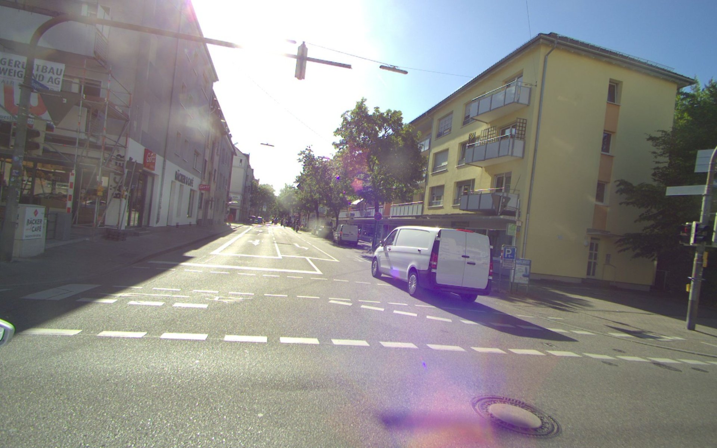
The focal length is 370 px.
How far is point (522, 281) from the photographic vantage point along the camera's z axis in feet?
44.6

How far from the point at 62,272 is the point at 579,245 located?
2220cm

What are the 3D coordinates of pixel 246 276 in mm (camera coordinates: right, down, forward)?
(-3201, 1151, 10350)

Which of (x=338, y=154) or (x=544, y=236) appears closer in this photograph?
(x=544, y=236)

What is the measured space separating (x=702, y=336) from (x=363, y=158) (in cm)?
2119

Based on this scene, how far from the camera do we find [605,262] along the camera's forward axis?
20.7 metres

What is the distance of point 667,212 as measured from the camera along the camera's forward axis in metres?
16.0

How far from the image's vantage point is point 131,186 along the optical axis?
14.1 metres

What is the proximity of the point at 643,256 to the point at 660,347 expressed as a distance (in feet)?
42.9

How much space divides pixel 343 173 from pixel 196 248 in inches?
533

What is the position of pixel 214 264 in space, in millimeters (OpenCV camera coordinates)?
(-4891, 970, 12344)

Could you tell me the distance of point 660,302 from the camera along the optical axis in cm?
1598

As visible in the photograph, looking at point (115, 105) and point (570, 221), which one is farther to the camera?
point (570, 221)

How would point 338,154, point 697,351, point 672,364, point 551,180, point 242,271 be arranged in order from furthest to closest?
point 338,154 → point 551,180 → point 242,271 → point 697,351 → point 672,364

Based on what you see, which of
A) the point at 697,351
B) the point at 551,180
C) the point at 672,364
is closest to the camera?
the point at 672,364

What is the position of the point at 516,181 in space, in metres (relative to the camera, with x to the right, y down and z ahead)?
(8.52, -2.78, 20.13)

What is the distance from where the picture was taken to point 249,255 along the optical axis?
53.1ft

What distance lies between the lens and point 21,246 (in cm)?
852

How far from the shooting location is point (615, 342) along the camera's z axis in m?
7.70

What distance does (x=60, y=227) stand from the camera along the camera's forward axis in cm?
1101

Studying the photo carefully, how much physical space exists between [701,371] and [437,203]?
23.9 m

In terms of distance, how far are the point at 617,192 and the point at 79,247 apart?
24.3 metres

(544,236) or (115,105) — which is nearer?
(115,105)
